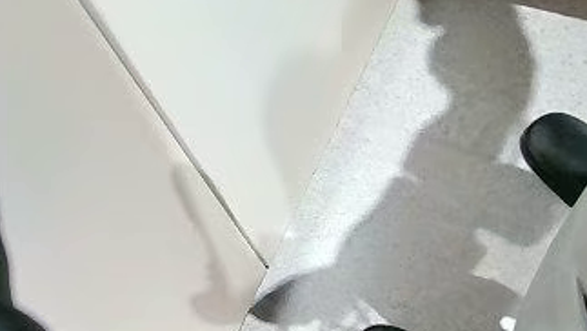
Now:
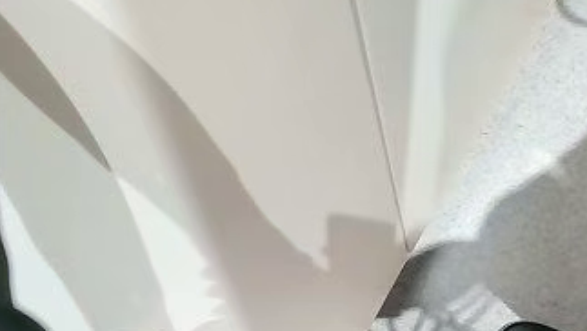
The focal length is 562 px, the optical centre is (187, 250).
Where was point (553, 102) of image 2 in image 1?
[395, 116]
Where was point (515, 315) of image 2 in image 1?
[371, 318]
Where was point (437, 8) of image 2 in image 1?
[238, 26]
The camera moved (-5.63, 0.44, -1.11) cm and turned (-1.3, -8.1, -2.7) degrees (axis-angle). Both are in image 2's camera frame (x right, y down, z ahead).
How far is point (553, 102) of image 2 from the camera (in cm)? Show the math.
In image 1: (395, 116)
Lens distortion: too large to triangulate
Depth by eye ~ 61.4 cm
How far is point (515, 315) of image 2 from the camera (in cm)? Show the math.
In image 1: (371, 318)
Lens distortion: too large to triangulate
Depth by eye ~ 58.7 cm
